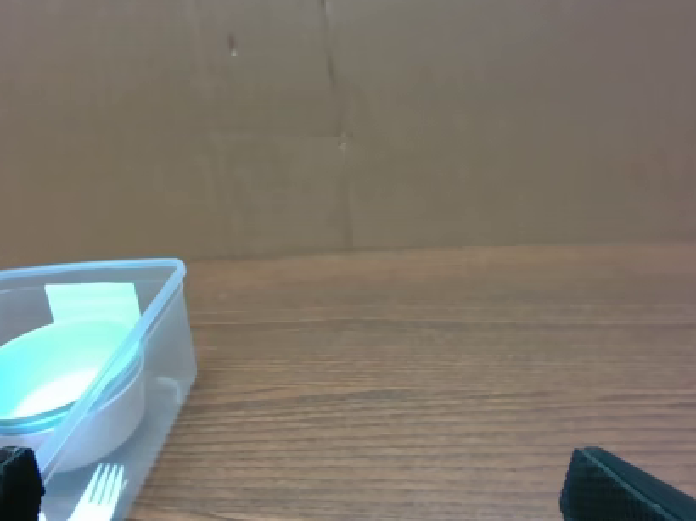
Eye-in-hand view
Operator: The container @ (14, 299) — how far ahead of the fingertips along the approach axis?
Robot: 33.5 cm
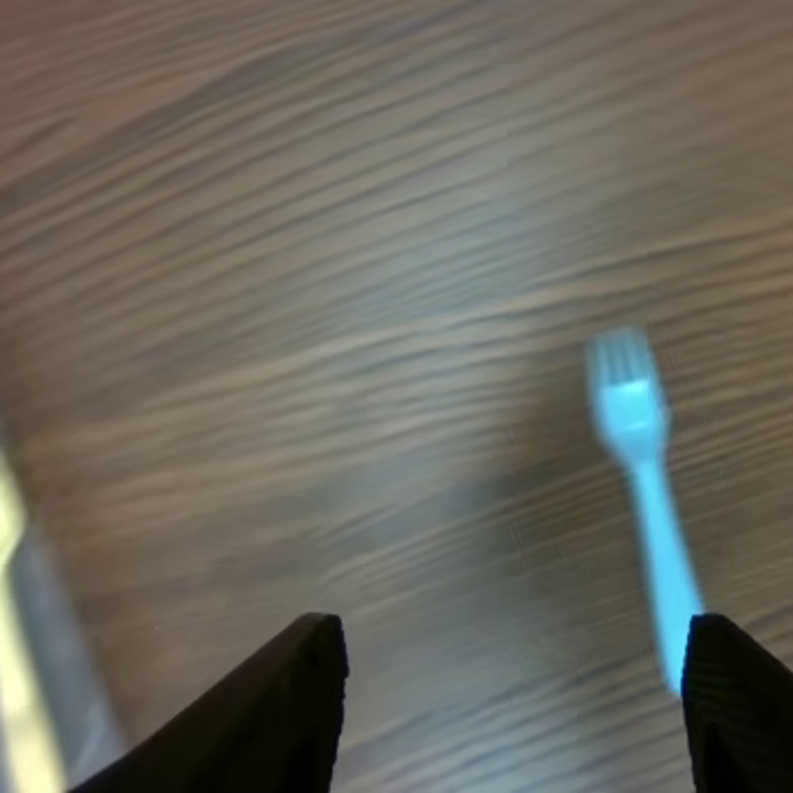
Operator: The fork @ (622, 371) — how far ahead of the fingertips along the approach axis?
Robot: 20.2 cm
